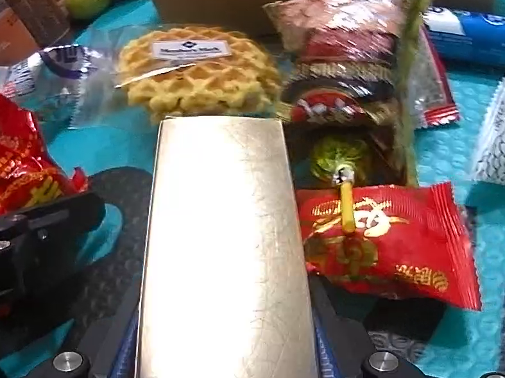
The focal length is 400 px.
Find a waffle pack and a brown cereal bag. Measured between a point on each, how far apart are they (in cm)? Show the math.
Waffle pack: at (196, 70), depth ≈ 19.8 cm
Brown cereal bag: at (344, 45), depth ≈ 12.8 cm
Gap across the image ≈ 5.7 cm
Depth gap = 19.8 − 12.8 = 7.0 cm
Distance = √(gap across the image² + depth gap²) = √(5.7² + 7.0²) = 9.0 cm
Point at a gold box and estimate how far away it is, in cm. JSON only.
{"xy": [228, 262], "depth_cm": 10.3}
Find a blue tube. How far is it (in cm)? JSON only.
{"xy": [485, 35], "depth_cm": 16.1}
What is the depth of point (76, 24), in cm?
40.7
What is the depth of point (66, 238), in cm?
16.0
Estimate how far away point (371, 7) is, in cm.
12.9
